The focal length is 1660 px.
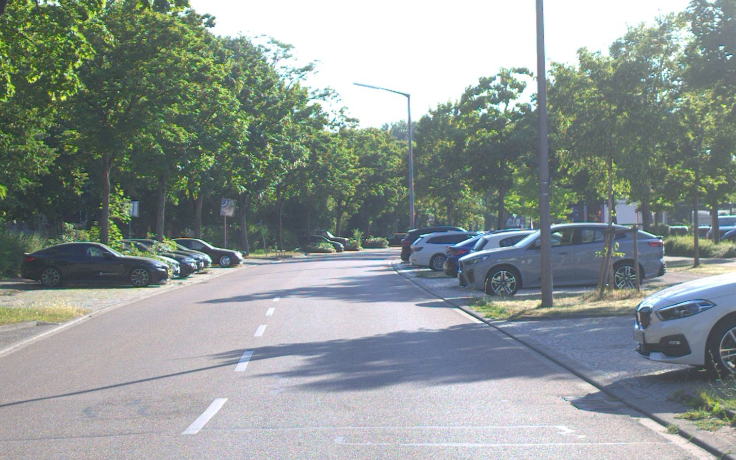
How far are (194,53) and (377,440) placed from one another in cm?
4709

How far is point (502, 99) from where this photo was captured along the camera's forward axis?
52.8m

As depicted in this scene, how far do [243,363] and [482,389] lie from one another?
14.4ft

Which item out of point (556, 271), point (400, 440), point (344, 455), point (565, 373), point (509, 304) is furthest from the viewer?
point (556, 271)

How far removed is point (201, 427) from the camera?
13807 millimetres

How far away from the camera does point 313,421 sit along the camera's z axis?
46.7ft

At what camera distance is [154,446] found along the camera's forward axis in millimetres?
12710

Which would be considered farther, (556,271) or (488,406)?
(556,271)

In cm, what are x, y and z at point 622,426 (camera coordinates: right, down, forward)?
(209, 160, 1359)

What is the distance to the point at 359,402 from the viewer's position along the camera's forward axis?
1573 centimetres

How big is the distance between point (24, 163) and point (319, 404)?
153 ft

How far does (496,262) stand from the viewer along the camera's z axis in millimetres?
36054

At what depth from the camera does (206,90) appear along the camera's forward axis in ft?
178

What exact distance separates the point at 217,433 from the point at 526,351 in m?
9.26

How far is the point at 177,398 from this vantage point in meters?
16.6

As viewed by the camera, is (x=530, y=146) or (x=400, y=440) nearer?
(x=400, y=440)

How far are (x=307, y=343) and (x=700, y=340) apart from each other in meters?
8.85

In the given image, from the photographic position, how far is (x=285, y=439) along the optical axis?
1278 cm

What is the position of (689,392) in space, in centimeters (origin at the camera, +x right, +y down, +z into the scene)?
(304, 153, 1571)

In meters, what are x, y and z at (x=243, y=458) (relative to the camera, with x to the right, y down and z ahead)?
(-0.89, 1.62, 11.87)

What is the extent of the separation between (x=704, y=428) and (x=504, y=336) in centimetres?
1204

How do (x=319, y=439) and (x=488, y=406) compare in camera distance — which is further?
(x=488, y=406)

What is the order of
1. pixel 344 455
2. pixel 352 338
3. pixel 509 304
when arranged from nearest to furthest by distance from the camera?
1. pixel 344 455
2. pixel 352 338
3. pixel 509 304
